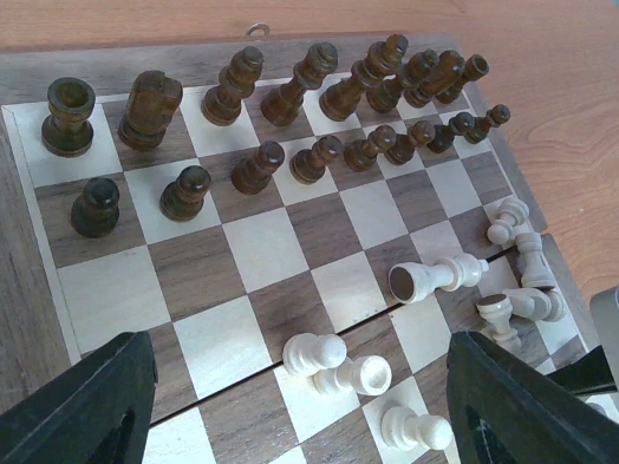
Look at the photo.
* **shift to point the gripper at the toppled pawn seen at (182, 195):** 0.042 meters left, 0.003 meters up
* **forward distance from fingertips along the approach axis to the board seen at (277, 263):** 0.089 meters
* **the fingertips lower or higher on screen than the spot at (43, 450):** higher
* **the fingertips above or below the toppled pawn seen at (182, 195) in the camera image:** below
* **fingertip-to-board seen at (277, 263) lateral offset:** 0.010 meters left
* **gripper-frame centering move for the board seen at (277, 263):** 0.010 meters left, 0.035 meters down
